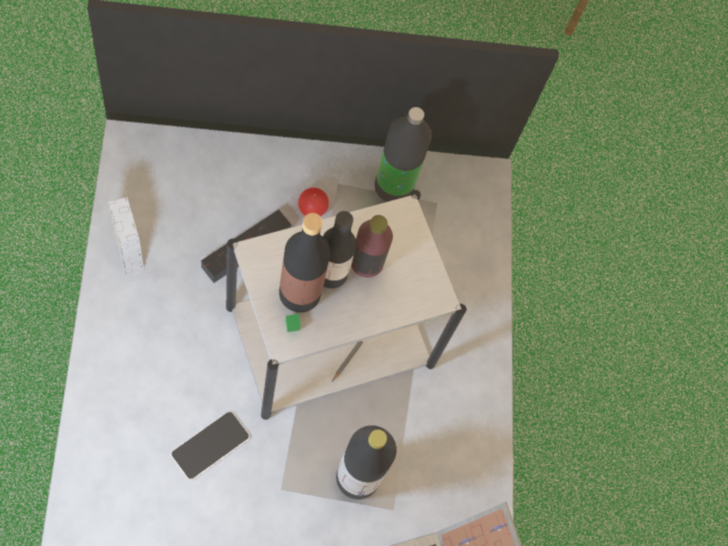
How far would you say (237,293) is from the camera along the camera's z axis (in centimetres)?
239.4

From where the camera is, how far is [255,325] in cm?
235.4

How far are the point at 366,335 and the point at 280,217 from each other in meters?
0.487

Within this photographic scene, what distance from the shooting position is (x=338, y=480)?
7.353 ft

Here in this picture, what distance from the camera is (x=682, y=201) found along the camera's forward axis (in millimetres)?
3513

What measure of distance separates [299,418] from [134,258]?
0.465 meters

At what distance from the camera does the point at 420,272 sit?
6.889ft

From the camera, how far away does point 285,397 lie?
2303 millimetres

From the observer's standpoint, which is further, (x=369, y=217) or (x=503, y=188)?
(x=503, y=188)

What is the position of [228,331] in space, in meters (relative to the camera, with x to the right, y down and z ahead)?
(-0.278, 0.121, 2.360)

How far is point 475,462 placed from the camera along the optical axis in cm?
231.5

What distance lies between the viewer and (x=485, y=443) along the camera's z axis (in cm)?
233.3

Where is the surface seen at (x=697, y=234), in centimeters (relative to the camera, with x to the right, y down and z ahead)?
(101.1, -11.7, 347.5)

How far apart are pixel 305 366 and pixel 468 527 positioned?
459 mm

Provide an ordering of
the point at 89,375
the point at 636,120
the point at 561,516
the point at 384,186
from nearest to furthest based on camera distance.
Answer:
the point at 89,375 → the point at 384,186 → the point at 561,516 → the point at 636,120

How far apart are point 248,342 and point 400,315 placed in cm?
41.3

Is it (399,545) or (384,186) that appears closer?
(399,545)
